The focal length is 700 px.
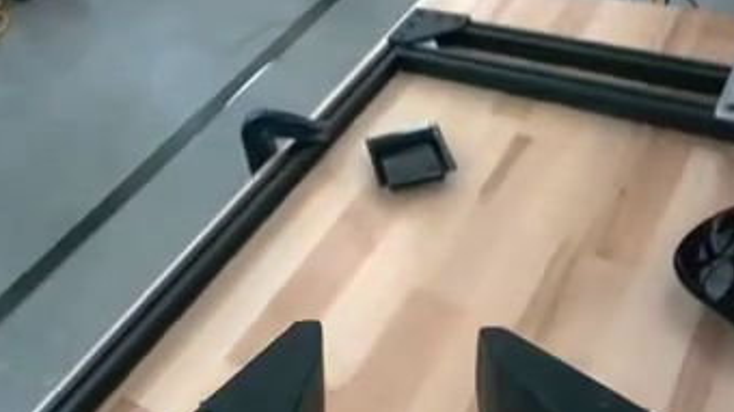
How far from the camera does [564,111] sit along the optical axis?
604mm

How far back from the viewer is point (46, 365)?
61.92 inches

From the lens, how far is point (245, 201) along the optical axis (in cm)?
56.3

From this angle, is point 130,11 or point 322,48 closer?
point 322,48

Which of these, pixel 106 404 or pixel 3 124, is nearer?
pixel 106 404

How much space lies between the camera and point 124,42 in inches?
103.14

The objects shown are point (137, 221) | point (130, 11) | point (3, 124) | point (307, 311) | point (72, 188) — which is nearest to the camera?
point (307, 311)

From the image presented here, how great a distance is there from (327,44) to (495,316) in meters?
2.044

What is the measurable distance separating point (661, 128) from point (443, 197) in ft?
0.612

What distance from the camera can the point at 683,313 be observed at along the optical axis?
44.8 cm

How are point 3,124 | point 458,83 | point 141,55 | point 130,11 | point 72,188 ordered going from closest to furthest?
point 458,83
point 72,188
point 3,124
point 141,55
point 130,11

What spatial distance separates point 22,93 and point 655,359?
252.0 cm

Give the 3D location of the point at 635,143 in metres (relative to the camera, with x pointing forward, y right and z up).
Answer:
(0.563, 0.213, 0.049)

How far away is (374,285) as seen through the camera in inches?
19.60

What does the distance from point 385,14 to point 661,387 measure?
7.251 feet

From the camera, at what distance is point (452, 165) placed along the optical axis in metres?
0.559

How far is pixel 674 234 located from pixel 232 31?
2275mm

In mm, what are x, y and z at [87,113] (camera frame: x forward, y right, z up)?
(2310, -934, 309)

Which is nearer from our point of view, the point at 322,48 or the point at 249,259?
the point at 249,259

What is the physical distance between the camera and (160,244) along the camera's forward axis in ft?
5.945

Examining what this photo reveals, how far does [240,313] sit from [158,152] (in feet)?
5.631

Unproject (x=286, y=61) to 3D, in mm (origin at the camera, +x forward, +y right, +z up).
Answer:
(2359, -274, 484)

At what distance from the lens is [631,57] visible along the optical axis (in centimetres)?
62.0
